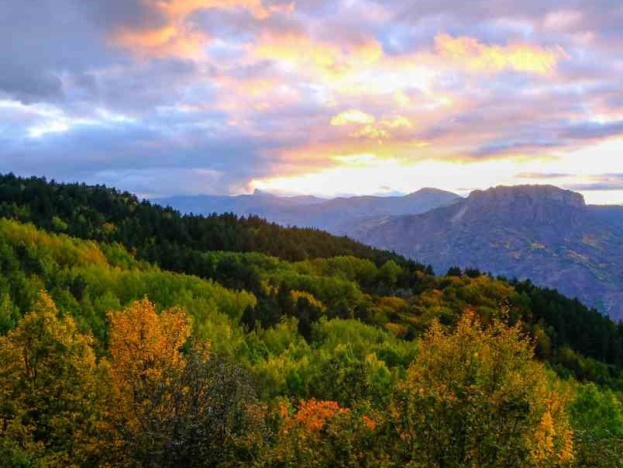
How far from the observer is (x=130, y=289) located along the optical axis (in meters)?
80.3

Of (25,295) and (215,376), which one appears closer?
(215,376)

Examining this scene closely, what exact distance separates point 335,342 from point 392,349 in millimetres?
7345

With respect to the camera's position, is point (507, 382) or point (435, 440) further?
point (507, 382)

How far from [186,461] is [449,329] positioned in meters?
35.0

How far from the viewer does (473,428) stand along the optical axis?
2014cm

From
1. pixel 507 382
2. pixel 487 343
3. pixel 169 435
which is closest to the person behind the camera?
pixel 169 435

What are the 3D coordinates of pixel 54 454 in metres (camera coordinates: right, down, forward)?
(-10.86, 9.38, 25.13)

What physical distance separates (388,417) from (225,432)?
7.10 m

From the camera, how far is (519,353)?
41.6 meters

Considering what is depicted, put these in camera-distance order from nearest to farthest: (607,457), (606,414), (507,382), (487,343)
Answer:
(607,457) < (507,382) < (487,343) < (606,414)

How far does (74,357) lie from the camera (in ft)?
92.4

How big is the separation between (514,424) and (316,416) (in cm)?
1117

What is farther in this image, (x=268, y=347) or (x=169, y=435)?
(x=268, y=347)

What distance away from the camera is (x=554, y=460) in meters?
20.5

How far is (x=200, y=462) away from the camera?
2413 centimetres

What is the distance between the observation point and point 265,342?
70.0 m

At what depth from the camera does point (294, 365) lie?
2132 inches

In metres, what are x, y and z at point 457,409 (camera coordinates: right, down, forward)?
(5.20, 6.25, 20.71)

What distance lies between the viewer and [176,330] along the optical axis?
31.7 metres

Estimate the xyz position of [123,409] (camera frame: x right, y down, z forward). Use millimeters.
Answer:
(-8948, 8432, 28255)

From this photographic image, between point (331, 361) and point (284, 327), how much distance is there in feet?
99.6

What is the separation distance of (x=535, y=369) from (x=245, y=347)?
3020 centimetres
